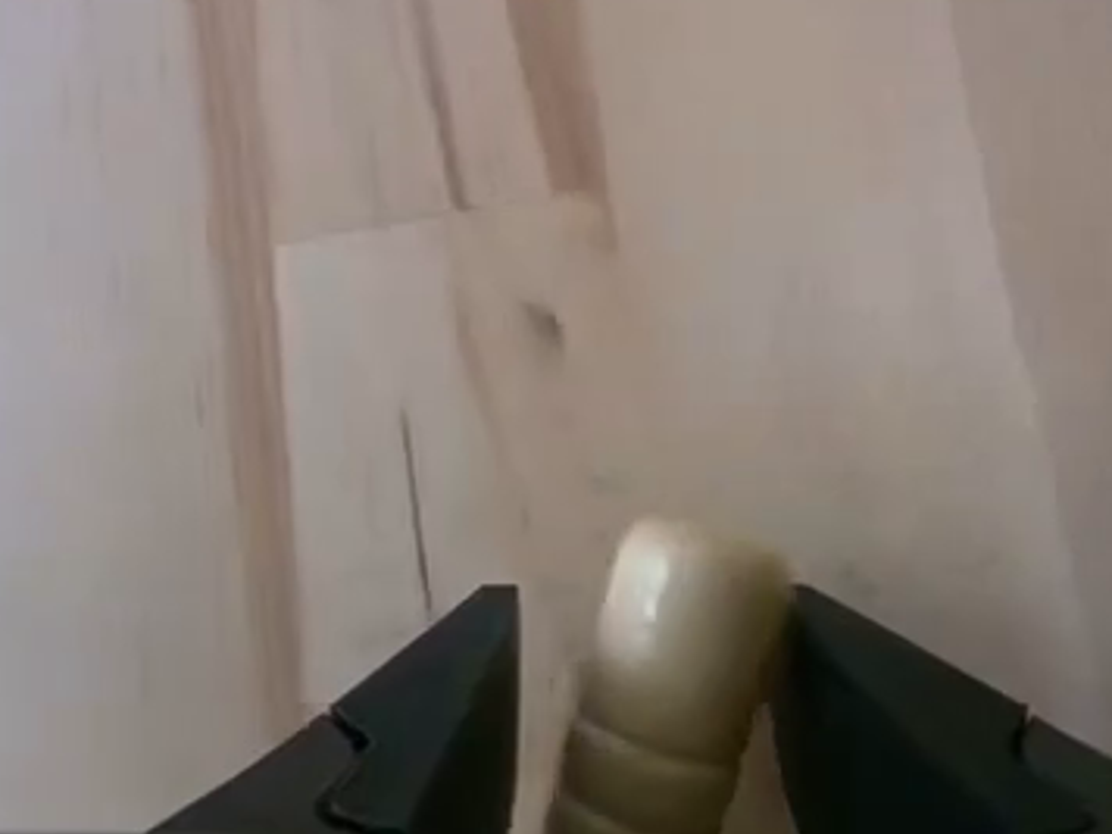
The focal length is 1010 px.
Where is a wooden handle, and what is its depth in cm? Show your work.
Location: (676, 673)
Edges: (565, 763), (727, 809)
Apparent size = √((727 − 565)² + (809 − 763)²) = 168 px
Actual size ≈ 1.5 cm
Distance from the camera = focal length × actual size ÷ apparent size = 1010 × 1.5 ÷ 168 = 9.0 cm
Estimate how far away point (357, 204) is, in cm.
12.5
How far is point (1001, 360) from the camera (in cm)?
10.9
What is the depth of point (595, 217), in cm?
11.9
